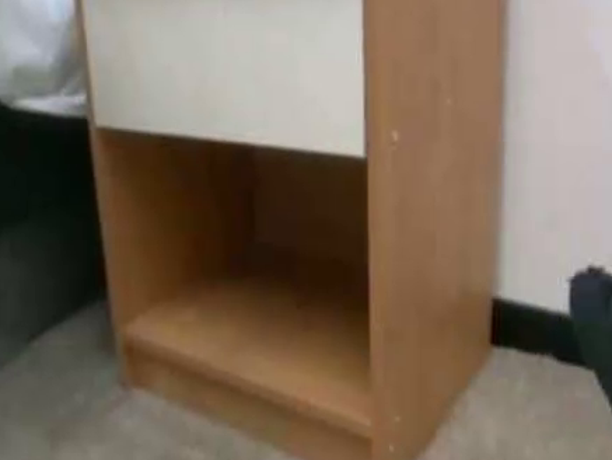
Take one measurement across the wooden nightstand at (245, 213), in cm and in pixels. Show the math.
True size ≈ 49.4 cm
Endpoints: (103, 230), (498, 184)
Apparent size = √((498 - 103)² + (230 - 184)²) = 398 px
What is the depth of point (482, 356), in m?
0.885
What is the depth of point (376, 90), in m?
0.593
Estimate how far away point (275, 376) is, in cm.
78.5
